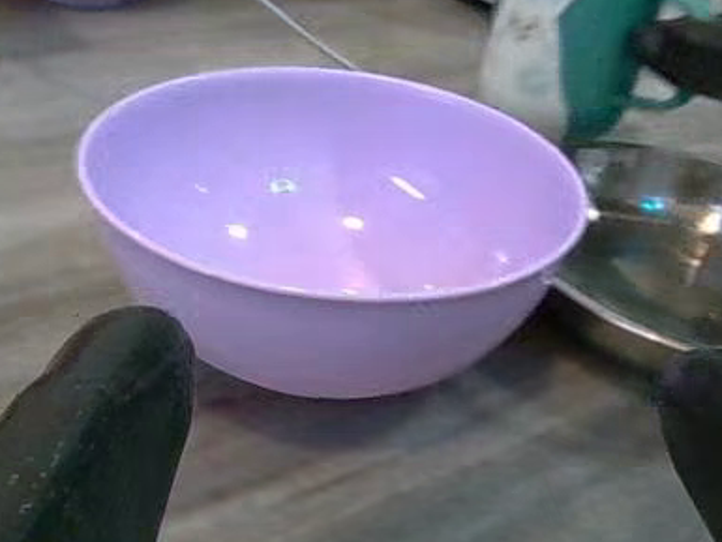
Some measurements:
Input: Let me check the distance from point <347, 323> to point <599, 396>. Give it in millimeters. Just the number.
Output: 112
Input: Which has the larger distance to the camera, point <599, 396> or point <165, 2>?
Output: point <165, 2>
Input: Distance of point <606, 250> from the lens (millimeters)? Just the number.
Output: 309
Input: Distance of point <332, 376> from the lens (millimeters)? Just the number.
Output: 187
Input: What's the camera depth reading for point <370, 524> (millimeters)? Just the number.
Output: 191
Input: So how far away from us is point <340, 494> in this picture (millimeters)? Just the number.
Output: 198
Input: Any idea how far point <606, 250> is from point <332, 376> (millimeters)? Just the number.
Output: 167
Input: Would you say point <347, 323> sits under 400 mm away from the camera? Return a boolean.
Output: True
